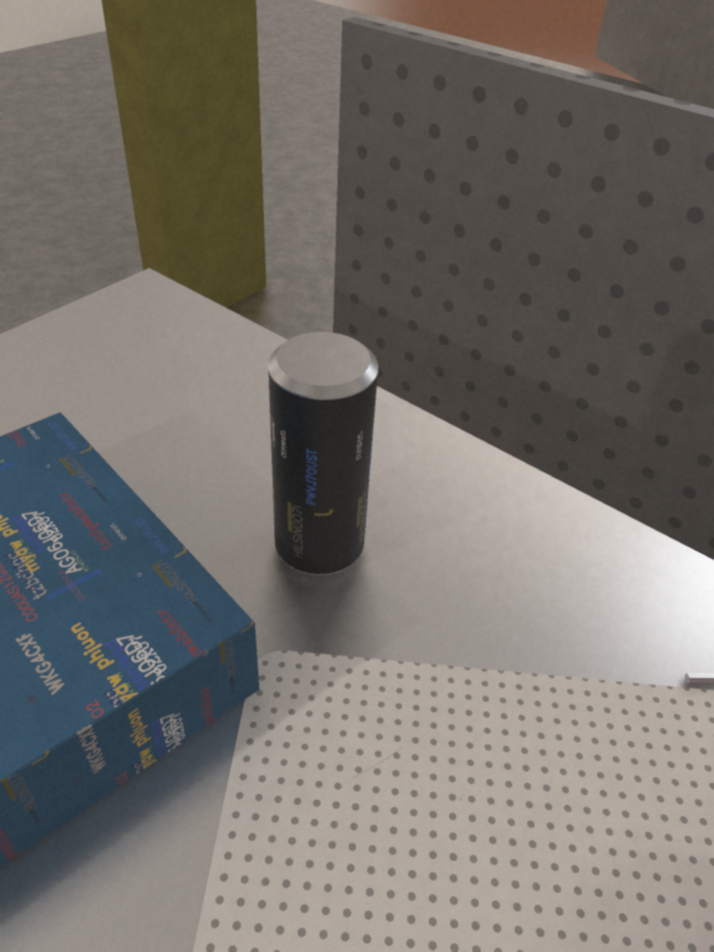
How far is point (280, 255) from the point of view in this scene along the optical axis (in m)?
2.661

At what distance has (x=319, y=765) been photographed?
0.362 m

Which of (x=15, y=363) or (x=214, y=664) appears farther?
(x=15, y=363)

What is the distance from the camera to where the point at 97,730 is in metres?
0.314

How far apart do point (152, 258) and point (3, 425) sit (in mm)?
1747

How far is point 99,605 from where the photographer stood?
35.2 cm

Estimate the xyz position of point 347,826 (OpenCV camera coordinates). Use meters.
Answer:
(-0.004, 0.154, 0.342)

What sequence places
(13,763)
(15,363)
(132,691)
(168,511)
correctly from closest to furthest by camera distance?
(13,763) → (132,691) → (168,511) → (15,363)

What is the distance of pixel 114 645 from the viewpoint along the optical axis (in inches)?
13.28

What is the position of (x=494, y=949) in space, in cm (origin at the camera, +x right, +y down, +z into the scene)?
(5.5, 18.9, 30.9)

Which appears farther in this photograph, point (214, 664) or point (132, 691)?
point (214, 664)

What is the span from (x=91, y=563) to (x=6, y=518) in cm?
5.6

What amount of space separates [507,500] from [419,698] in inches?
6.24

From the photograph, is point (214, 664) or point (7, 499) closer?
point (214, 664)

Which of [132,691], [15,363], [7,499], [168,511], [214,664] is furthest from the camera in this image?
[15,363]

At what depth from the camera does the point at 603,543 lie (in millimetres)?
474

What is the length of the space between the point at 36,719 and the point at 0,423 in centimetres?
28.1

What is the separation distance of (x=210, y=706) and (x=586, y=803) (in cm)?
17.9

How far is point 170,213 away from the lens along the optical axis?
204.6 centimetres

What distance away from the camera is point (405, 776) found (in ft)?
1.180

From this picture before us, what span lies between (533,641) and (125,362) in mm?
364

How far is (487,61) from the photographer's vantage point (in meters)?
0.685

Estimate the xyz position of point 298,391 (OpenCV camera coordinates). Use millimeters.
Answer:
(-27, -39, 356)
